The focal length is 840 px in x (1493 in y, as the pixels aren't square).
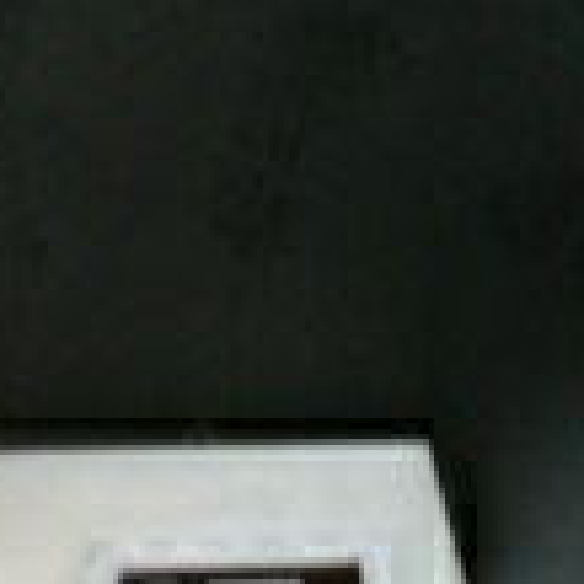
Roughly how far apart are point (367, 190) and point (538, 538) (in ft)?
0.097

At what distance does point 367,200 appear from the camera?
0.090m

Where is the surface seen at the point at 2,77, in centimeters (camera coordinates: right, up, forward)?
(-3.0, 1.2, 8.9)

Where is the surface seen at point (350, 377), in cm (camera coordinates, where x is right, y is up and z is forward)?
(0.6, -0.5, 9.2)

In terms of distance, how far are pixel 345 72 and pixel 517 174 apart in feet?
0.063

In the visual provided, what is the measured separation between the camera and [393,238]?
90 millimetres

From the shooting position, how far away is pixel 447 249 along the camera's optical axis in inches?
3.55

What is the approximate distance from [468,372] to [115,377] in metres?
0.039

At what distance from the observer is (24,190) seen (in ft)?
0.298

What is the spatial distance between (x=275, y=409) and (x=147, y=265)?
0.016m

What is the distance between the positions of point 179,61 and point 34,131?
0.052 ft

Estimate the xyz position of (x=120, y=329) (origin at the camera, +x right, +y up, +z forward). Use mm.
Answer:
(-19, -2, 92)

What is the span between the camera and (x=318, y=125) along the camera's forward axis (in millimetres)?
89

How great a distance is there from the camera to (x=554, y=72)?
88mm

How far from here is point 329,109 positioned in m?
0.089

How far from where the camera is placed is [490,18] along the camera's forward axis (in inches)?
3.44

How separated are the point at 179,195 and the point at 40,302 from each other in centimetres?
1.7

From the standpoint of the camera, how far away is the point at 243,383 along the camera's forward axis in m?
0.092
